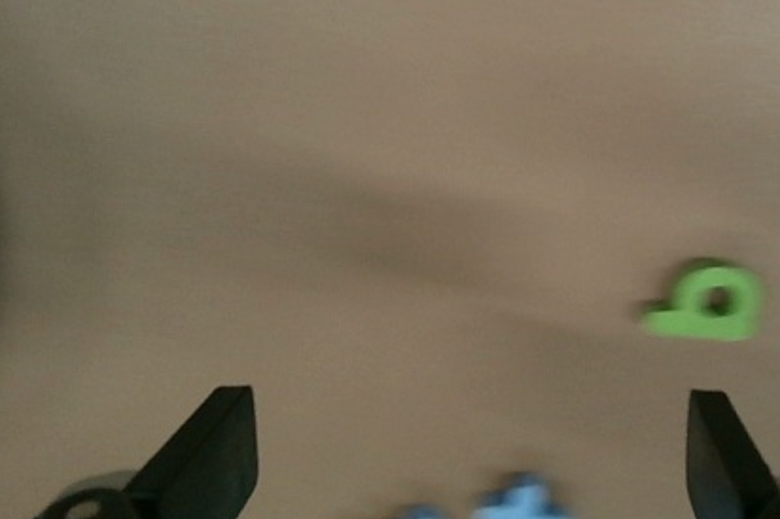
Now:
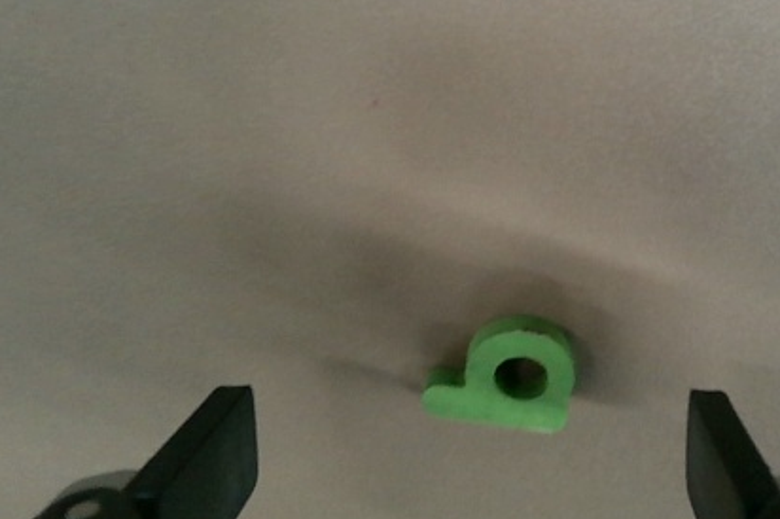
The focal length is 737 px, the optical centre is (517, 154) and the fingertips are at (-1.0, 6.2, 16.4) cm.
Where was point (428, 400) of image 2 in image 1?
[645, 322]
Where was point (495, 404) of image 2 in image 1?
[697, 321]
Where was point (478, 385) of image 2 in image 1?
[683, 308]
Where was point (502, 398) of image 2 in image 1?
[702, 317]
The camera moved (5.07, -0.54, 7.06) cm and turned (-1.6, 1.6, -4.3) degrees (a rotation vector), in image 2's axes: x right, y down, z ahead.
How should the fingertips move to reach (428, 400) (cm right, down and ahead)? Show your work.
In image 1: (645, 322)
Lens distortion: small
With the camera's turn undone = (645, 322) rotated by (1.6, -1.6, 4.3) degrees = (611, 308)
Parallax in x = 611 − 428 = 183 px
Pixels from centre = 611 − 517 = 94 px
Depth = (focal length × move right − pixels from centre × move ahead) / parallax = (737 × 5.07 − 94 × 7.06) / 183 = (3736.59 − 663.64) / 183 = 3072.95 / 183 = 16.8 cm
Right of the camera = (x − centre x) × depth / focal length = (428 − 517) × 16.8 / 737 = -2.0 cm
Down from the camera = (y − centre y) × depth / focal length = (400 − 154) × 16.8 / 737 = 5.6 cm
From the fingertips = (right, down, depth) − fingertips = (-2.0, 5.6, 16.8) − (-1.0, 6.2, 16.4) = (-1.0, -0.6, 0.4) cm
Between the fingers? yes
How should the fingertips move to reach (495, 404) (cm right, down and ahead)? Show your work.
In image 1: (697, 321)
Lens distortion: small
With the camera's turn undone = (697, 321) rotated by (1.6, -1.6, 4.3) degrees = (662, 311)
Parallax in x = 662 − 495 = 167 px
Pixels from centre = 662 − 517 = 145 px
Depth = (focal length × move right − pixels from centre × move ahead) / parallax = (737 × 5.07 − 145 × 7.06) / 167 = (3736.59 − 1023.7) / 167 = 2712.89 / 167 = 16.2 cm
Right of the camera = (x − centre x) × depth / focal length = (495 − 517) × 16.2 / 737 = -0.5 cm
Down from the camera = (y − centre y) × depth / focal length = (404 − 154) × 16.2 / 737 = 5.5 cm
From the fingertips = (right, down, depth) − fingertips = (-0.5, 5.5, 16.2) − (-1.0, 6.2, 16.4) = (0.5, -0.7, -0.2) cm
Between the fingers? yes
